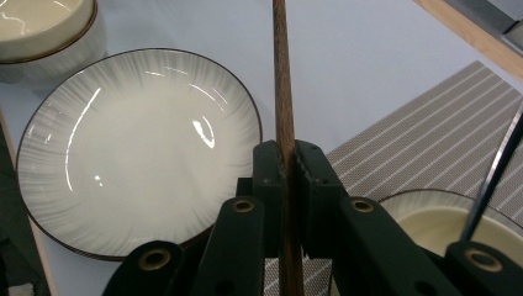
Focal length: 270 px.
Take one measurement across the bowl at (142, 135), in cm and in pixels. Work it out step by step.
Physical size: about 17.8 cm
Opposite edges: (19, 182), (259, 121)
Apparent size = sqrt((259 - 19)^2 + (182 - 121)^2) = 248 px
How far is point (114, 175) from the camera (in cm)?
21.9
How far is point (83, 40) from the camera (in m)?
0.221
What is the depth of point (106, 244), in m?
0.177
